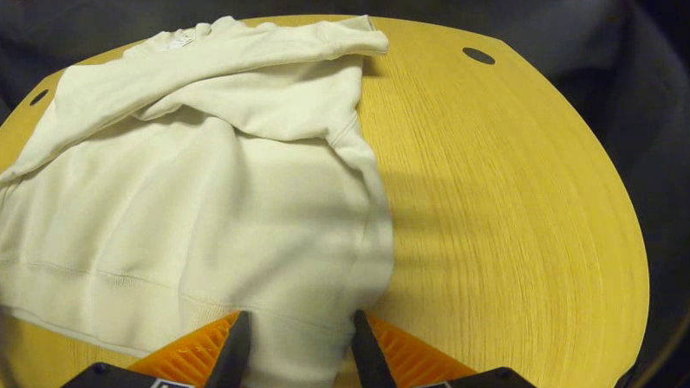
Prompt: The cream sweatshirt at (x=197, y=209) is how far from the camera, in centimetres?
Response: 15.1 centimetres

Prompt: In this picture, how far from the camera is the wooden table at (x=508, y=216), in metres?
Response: 0.181 metres

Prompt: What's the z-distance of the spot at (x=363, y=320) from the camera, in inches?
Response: 5.1 inches

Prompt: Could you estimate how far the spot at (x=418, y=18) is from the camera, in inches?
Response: 16.8 inches

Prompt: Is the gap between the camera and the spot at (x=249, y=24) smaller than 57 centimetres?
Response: Yes

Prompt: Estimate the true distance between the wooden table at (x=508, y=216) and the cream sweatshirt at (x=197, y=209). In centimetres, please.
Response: 21.3 centimetres

